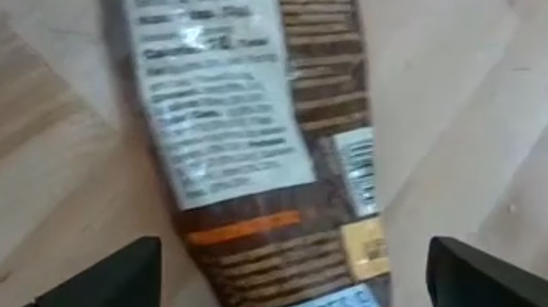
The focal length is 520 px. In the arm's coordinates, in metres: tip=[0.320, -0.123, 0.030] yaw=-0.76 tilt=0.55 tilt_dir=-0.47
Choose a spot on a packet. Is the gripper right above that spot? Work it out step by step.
Packet: pixel (249, 129)
Spot straight below the gripper: (252, 230)
Error right in the image ≈ 0.006 m
Error up in the image ≈ 0.023 m
Image right, in the arm's axes = (cos(yaw), sin(yaw)) = (cos(-0.76), sin(-0.76)) = (0.725, -0.689)
Image up, in the arm's axes = (-sin(yaw), cos(yaw)) = (0.689, 0.725)
Move = error right * image right + error up * image up = 0.006 * (0.725, -0.689) + 0.023 * (0.689, 0.725) = (0.020, 0.013) m
Target = tip + move = (0.320, -0.123) + (0.020, 0.013) = (0.340, -0.110) m
Distance to move = sqrt(0.020^2 + 0.013^2) = 0.024 m
Lined up (within 0.02 m)? 0.024 >= 0.02, so no
